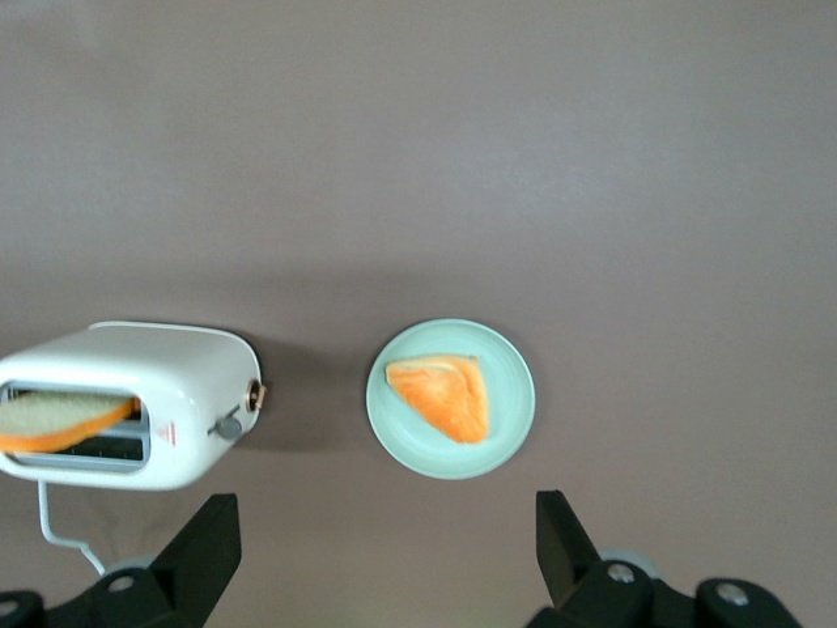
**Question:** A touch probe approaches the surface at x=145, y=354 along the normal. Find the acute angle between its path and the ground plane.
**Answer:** 2°

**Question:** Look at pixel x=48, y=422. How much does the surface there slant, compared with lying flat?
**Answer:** 87°

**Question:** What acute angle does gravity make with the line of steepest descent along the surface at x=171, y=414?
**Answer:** 85°

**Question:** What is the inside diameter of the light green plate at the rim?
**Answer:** 18 centimetres

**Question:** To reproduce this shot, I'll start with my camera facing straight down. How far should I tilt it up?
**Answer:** 11°

